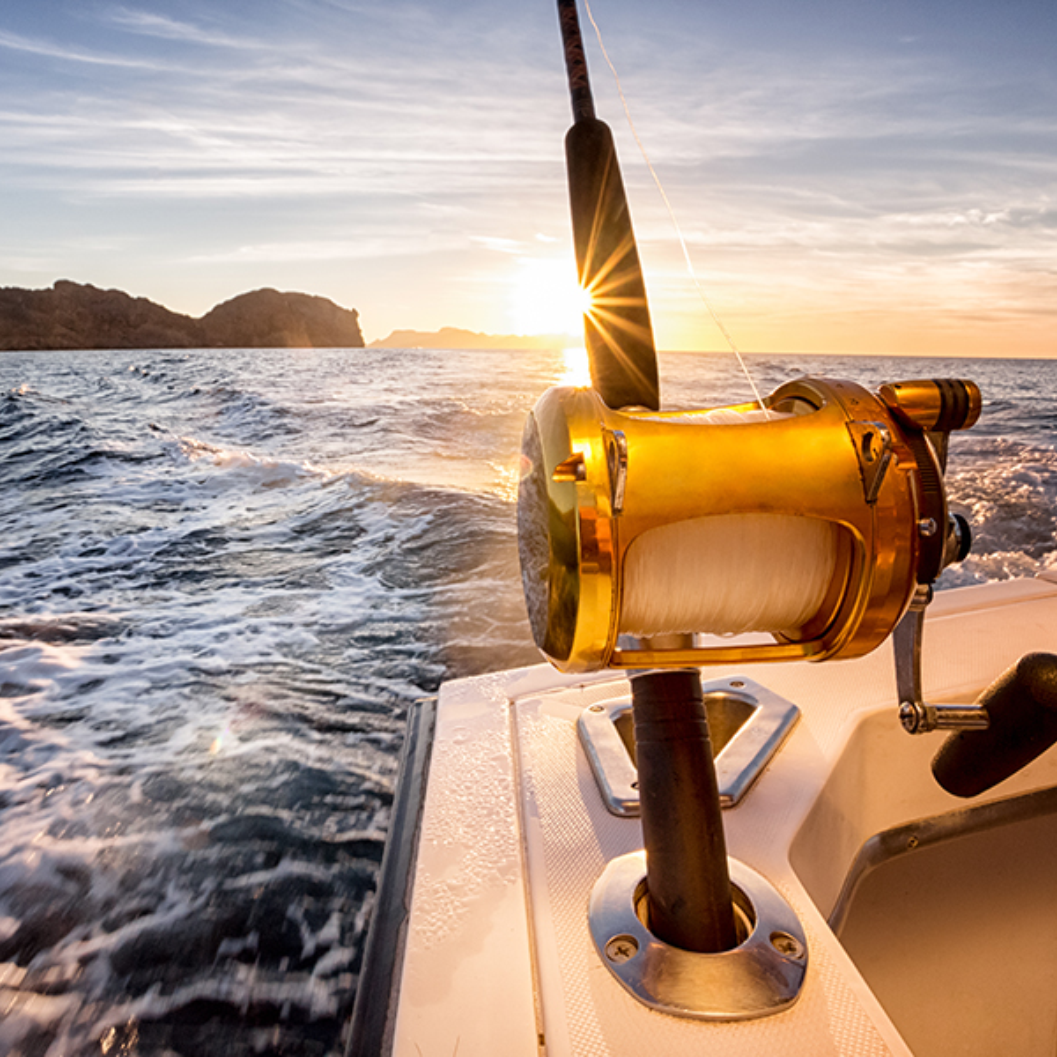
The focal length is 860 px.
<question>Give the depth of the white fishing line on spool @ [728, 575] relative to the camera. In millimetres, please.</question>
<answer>The white fishing line on spool @ [728, 575] sits about 267 mm away.</answer>
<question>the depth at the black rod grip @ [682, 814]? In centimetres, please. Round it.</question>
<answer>The camera is 30 cm from the black rod grip @ [682, 814].</answer>
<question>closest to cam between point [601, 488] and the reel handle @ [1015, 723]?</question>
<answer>Point [601, 488] sits closer.</answer>
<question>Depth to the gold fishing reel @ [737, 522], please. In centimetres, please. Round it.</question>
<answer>Looks like 26 cm.</answer>
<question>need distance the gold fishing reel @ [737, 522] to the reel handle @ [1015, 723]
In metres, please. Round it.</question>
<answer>approx 0.13 m</answer>
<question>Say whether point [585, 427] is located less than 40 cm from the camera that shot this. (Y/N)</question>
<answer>Y</answer>
